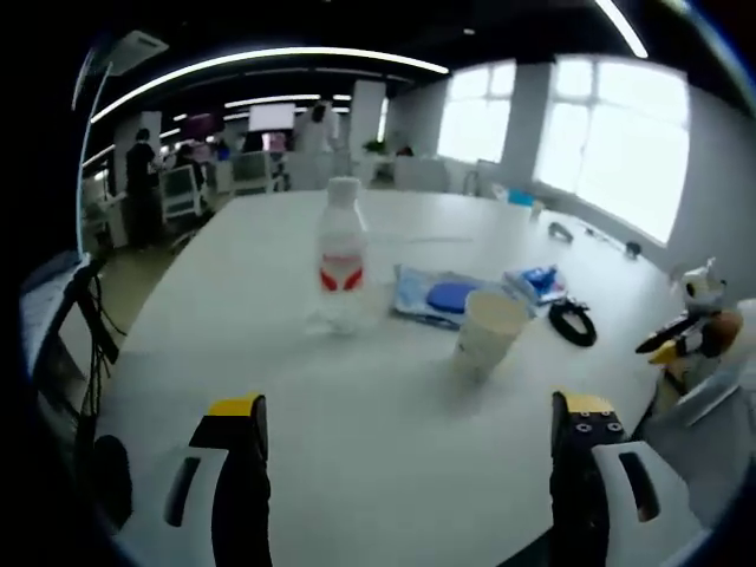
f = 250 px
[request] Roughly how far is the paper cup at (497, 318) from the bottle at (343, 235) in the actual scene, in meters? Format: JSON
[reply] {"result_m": 0.170}
